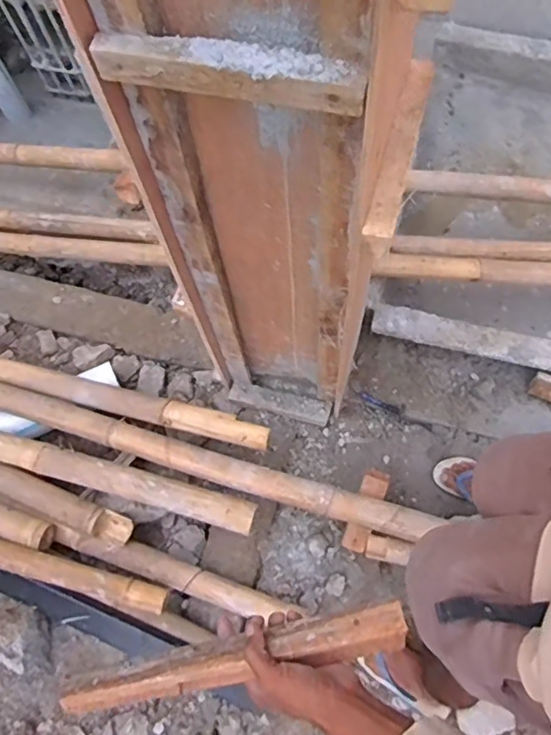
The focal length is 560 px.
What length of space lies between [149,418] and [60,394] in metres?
0.259

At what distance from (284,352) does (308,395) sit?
21.3 centimetres

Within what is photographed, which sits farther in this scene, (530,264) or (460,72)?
(460,72)

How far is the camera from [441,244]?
1542mm

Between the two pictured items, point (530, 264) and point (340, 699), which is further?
point (530, 264)

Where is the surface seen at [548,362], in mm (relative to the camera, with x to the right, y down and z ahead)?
(729, -18, 1476)

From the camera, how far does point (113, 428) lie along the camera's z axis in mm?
1443

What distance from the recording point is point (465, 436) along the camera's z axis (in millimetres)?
1565

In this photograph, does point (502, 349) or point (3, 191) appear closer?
point (502, 349)

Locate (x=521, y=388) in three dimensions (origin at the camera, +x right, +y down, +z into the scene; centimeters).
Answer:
(69.8, 5.6, 157.2)

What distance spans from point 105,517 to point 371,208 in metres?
1.055

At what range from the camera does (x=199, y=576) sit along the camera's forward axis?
4.653ft

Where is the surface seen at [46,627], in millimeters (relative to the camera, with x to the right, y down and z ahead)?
(-549, 619, 1405)

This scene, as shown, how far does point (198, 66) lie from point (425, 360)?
1214mm

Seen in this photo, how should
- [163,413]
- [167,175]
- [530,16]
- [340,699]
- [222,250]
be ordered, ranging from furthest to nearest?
[530,16] → [163,413] → [222,250] → [167,175] → [340,699]

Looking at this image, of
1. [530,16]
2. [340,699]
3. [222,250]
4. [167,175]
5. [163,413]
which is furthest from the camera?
[530,16]

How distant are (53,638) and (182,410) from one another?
0.622m

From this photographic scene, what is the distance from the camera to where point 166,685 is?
575 millimetres

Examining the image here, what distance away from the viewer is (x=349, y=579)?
4.855 feet

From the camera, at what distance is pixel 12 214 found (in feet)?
5.443

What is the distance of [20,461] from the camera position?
1.438m

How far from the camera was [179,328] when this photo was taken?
1.745 metres

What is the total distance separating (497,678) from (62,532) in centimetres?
113.7
